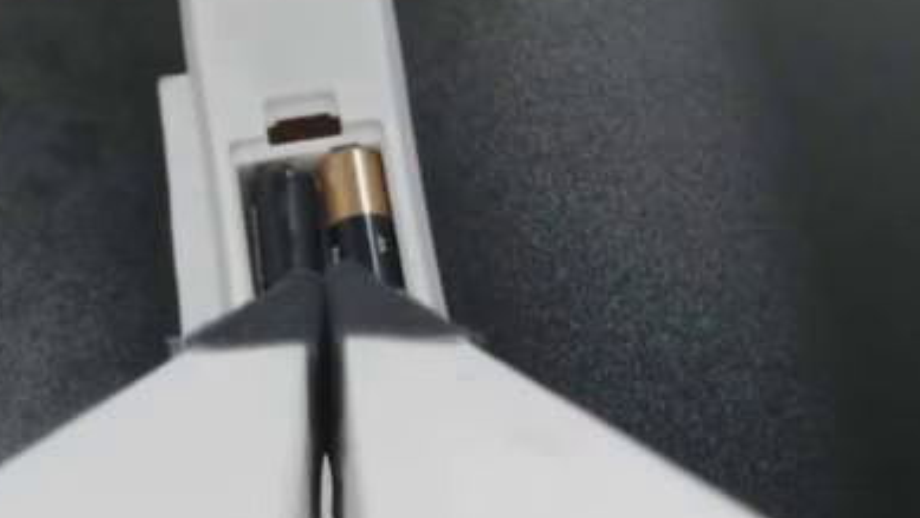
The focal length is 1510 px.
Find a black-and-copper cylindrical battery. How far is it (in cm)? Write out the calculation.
Pixel: (355, 192)
Edge pixels: (328, 225), (390, 213)
Size in the image = √((390 - 328)² + (225 - 213)²) = 63 px
Actual size ≈ 1.3 cm
Depth = focal length · actual size / size in the image = 1510 · 1.3 / 63 = 31.2 cm
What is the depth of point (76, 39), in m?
0.357
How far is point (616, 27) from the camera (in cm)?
34.7
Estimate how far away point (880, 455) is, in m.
0.305
